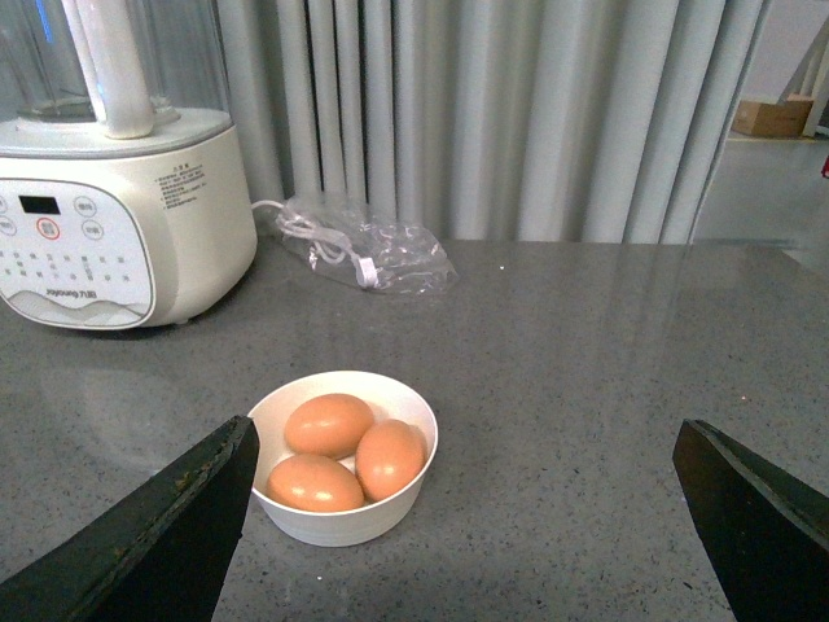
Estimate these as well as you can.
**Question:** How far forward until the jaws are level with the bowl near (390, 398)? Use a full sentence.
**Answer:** Along where the gripper points, the separation between its tips and the bowl near (390, 398) is 20.0 centimetres.

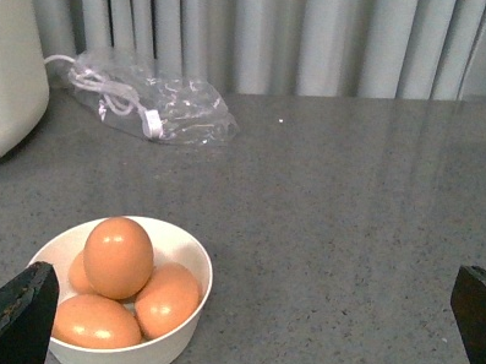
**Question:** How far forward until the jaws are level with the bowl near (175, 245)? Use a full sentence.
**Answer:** Along where the gripper points, the separation between its tips and the bowl near (175, 245) is 19.8 centimetres.

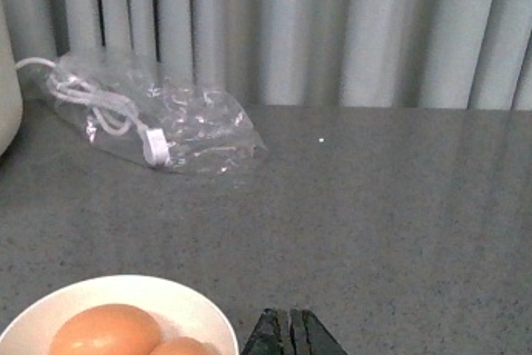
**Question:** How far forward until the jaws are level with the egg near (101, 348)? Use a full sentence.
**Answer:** Along where the gripper points, the separation between its tips and the egg near (101, 348) is 15.1 centimetres.

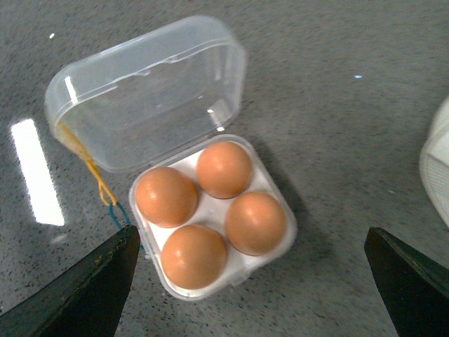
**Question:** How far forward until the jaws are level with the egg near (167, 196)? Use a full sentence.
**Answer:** Along where the gripper points, the separation between its tips and the egg near (167, 196) is 7.2 centimetres.

